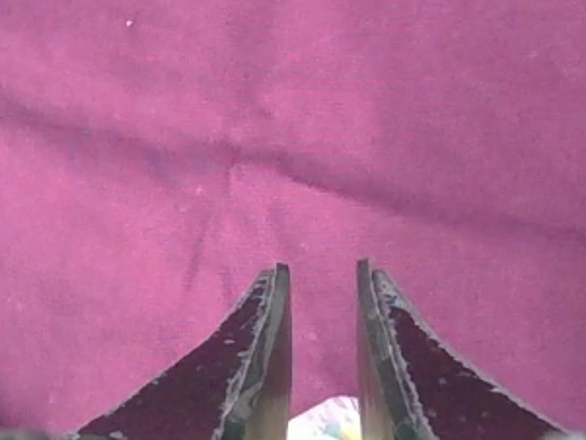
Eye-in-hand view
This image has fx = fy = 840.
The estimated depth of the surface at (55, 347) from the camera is 27.0 cm.
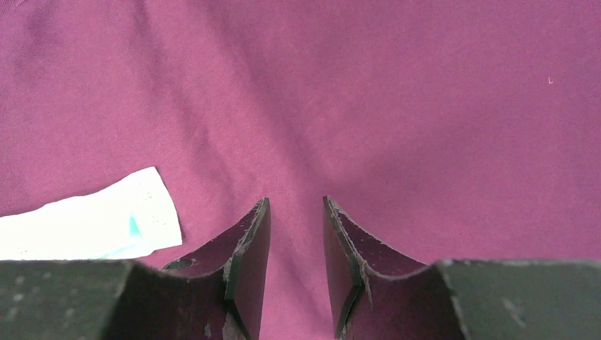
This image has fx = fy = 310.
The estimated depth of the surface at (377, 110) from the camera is 22.6 cm.
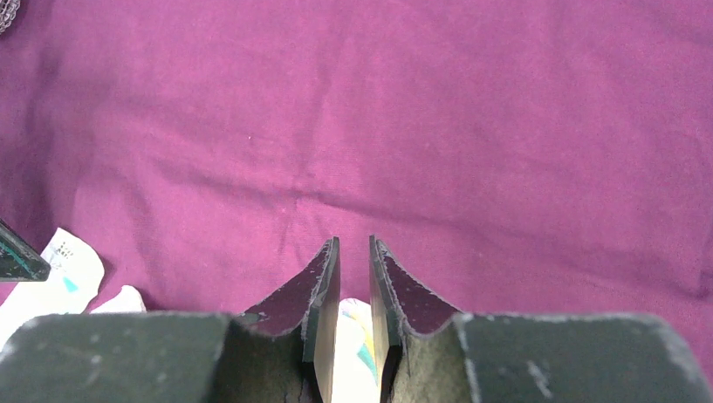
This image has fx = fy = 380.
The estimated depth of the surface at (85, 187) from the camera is 29.7 cm.
